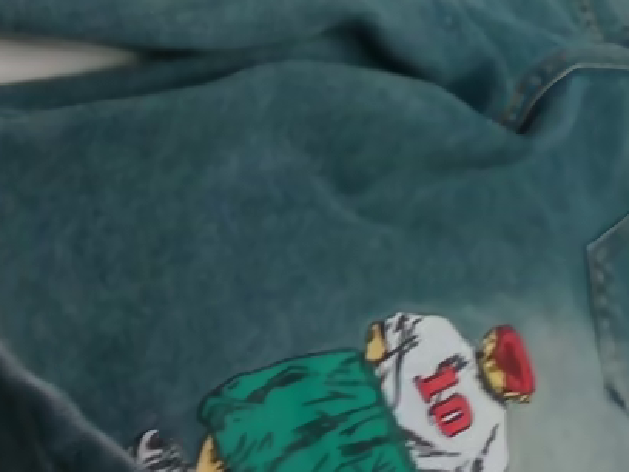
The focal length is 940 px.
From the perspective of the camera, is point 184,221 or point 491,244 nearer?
point 184,221

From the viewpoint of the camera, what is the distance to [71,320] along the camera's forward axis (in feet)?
0.579

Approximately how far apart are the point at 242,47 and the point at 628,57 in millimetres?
189

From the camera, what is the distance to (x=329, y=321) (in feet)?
0.728

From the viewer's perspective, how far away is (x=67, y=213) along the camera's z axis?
0.184 meters

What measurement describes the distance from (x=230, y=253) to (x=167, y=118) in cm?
3.3

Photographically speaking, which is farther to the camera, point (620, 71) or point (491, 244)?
point (620, 71)

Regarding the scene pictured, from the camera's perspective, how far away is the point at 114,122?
0.196 m

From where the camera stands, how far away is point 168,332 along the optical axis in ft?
0.622

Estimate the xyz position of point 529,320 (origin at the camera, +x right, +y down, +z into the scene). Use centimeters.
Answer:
(6.5, 2.5, 28.3)

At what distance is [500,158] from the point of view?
0.965 ft

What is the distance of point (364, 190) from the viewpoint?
0.249 meters

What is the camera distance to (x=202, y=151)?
212 millimetres

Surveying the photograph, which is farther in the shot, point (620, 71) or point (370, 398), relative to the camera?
point (620, 71)

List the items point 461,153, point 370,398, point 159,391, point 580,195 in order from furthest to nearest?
point 580,195
point 461,153
point 370,398
point 159,391

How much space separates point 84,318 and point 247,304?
4.0 cm

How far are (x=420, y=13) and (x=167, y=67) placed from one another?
0.094 metres

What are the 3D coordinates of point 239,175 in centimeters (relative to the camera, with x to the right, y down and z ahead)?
(-1.7, -1.4, 21.8)

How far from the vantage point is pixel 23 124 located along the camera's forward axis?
180 mm

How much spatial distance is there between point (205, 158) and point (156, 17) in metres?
0.032

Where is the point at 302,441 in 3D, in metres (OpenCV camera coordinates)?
(-0.002, 0.044, 0.201)

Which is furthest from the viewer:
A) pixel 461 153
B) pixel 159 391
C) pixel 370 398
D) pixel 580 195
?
pixel 580 195
